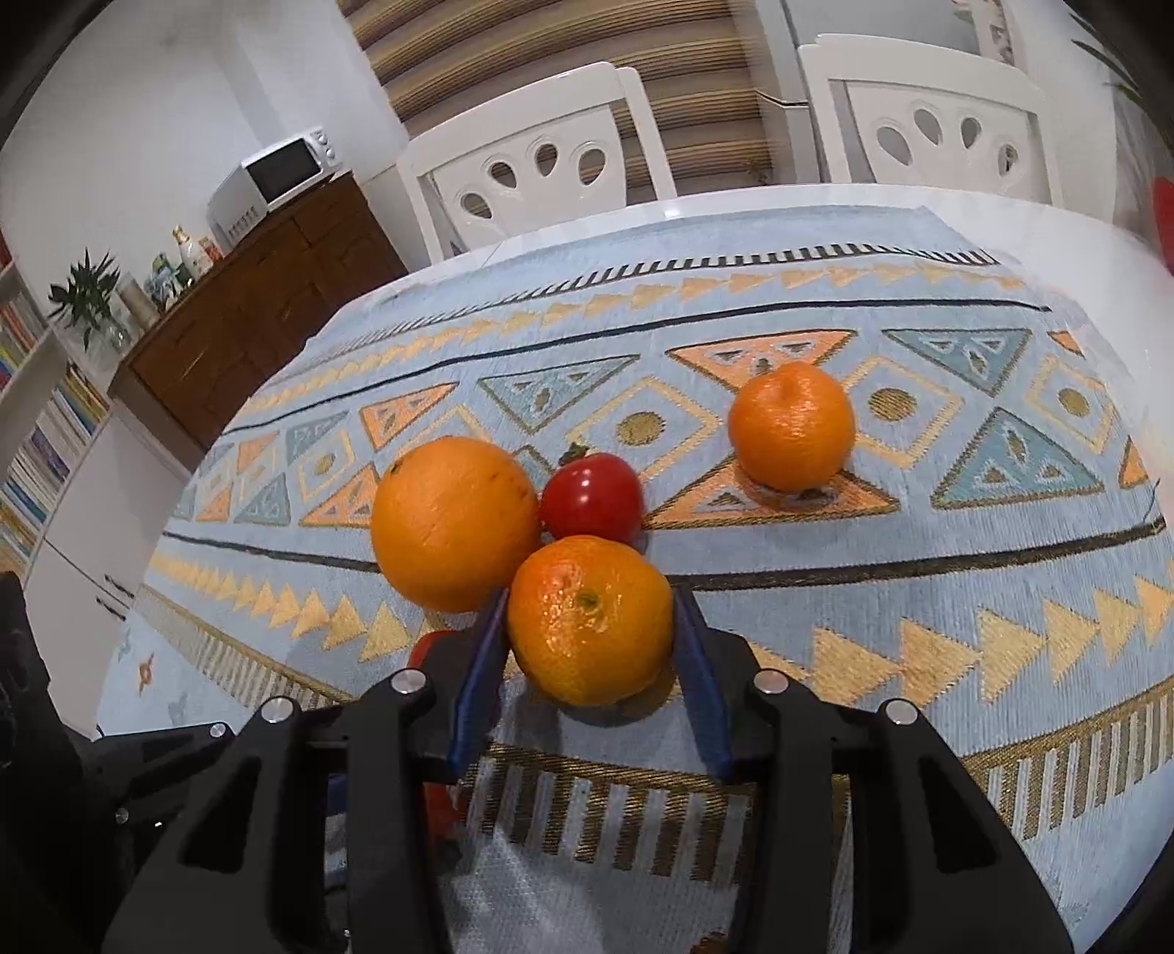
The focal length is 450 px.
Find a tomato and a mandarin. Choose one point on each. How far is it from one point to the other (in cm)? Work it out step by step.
Tomato: at (593, 494), depth ≈ 13.5 cm
Mandarin: at (454, 511), depth ≈ 12.7 cm
Offset across the image ≈ 4.0 cm
Depth offset = 13.5 - 12.7 = 0.8 cm
Distance = √(offset across the image² + depth offset²) = √(4.0² + 0.8²) = 4.1 cm
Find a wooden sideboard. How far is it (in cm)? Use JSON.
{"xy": [320, 253], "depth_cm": 124.5}
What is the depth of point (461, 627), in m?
0.153
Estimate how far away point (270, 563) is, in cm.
21.9
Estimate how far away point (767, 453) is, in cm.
13.0
